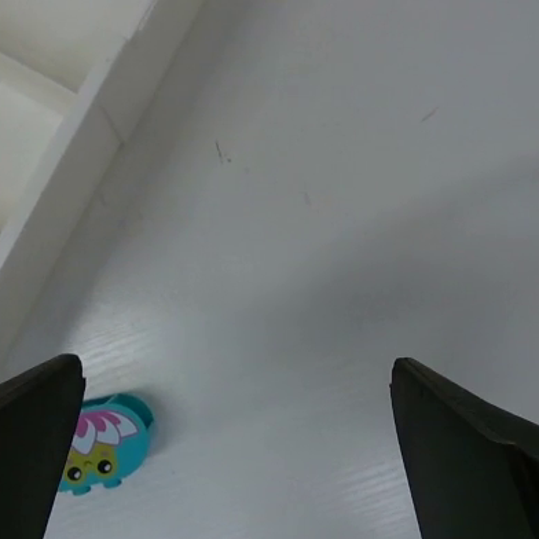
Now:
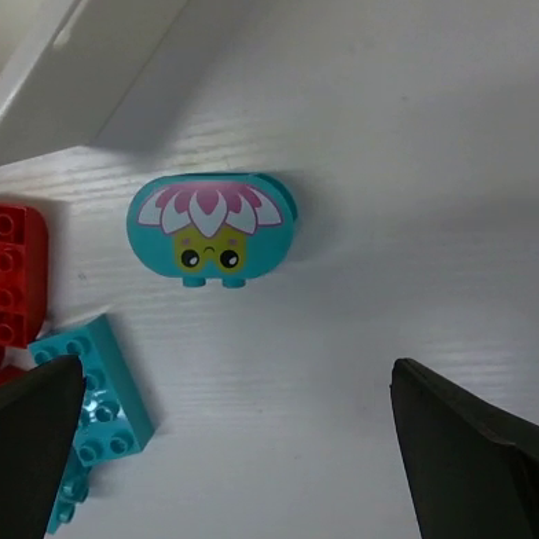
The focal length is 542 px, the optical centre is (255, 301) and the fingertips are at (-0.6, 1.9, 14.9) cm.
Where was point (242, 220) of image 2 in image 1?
[108, 436]
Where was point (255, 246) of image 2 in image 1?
[122, 452]
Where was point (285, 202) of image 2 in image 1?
[137, 417]
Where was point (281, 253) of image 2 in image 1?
[143, 452]
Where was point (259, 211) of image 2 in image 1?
[119, 426]
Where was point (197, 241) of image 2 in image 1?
[77, 459]
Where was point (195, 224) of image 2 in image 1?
[74, 447]
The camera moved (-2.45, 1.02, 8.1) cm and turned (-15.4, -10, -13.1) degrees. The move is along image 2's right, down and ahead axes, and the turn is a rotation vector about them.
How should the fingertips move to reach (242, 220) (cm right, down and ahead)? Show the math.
In image 1: (108, 436)
Lens distortion: small
Without the rotation = (108, 436) rotated by (15.4, 10, 13.1) degrees = (199, 262)
Disparity in x = 199 - 242 = -43 px
Pixels from centre = 199 - 255 = -56 px
Depth = (focal length * move right - pixels from centre * move ahead) / disparity = (542 * (-2.45) - (-56) * 8.1) / (-43) = (-1327.9 - (-453.6)) / (-43) = -874.3 / (-43) = 20.3 cm
Right of the camera = (x - centre x) * depth / focal length = (242 - 255) * 20.3 / 542 = -0.5 cm
Down from the camera = (y - centre y) * depth / focal length = (220 - 301) * 20.3 / 542 = -3.0 cm
From the fingertips = (right, down, depth) - fingertips = (-0.5, -3.0, 20.3) - (-0.6, 1.9, 14.9) = (0.1, -4.9, 5.4) cm
Between the fingers? no
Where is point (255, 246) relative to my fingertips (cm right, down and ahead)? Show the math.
In image 1: (122, 452)
Lens distortion: small
Without the rotation = (122, 452) rotated by (15.4, 10, 13.1) degrees = (209, 280)
Disparity in x = 209 - 255 = -46 px
Pixels from centre = 209 - 255 = -46 px
Depth = (focal length * move right - pixels from centre * move ahead) / disparity = (542 * (-2.45) - (-46) * 8.1) / (-46) = (-1327.9 - (-372.6)) / (-46) = -955.3 / (-46) = 20.8 cm
Right of the camera = (x - centre x) * depth / focal length = (255 - 255) * 20.8 / 542 = 0.0 cm
Down from the camera = (y - centre y) * depth / focal length = (246 - 301) * 20.8 / 542 = -2.1 cm
From the fingertips = (right, down, depth) - fingertips = (0.0, -2.1, 20.8) - (-0.6, 1.9, 14.9) = (0.6, -4.0, 5.9) cm
Between the fingers? no
